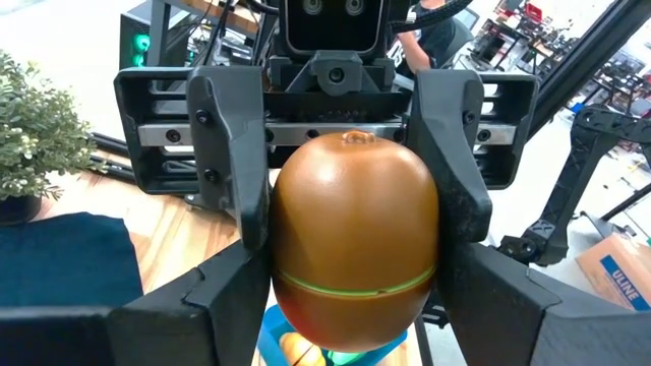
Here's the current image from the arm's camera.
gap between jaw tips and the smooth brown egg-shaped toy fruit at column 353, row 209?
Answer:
The straight-line distance between the gripper tips and the smooth brown egg-shaped toy fruit at column 353, row 209 is 3.0 cm.
